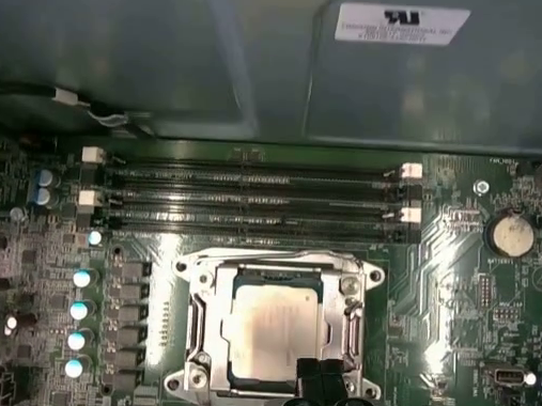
camera depth of the surface at (39, 166) ... 216 mm
the cpu cover located at (351, 323) distance from viewpoint ... 195 mm
measured depth of the green motherboard located at (454, 307) ... 201 mm
depth at the surface at (256, 31) ... 112 mm
the green motherboard located at (454, 307) ↔ the round coin battery located at (509, 235) distance ... 44 mm
the surface at (80, 338) depth value ... 197 mm
the surface at (140, 16)/the round coin battery located at (509, 235) closer to camera ... the surface at (140, 16)
distance the cpu cover located at (351, 323) to the surface at (328, 317) ... 11 mm
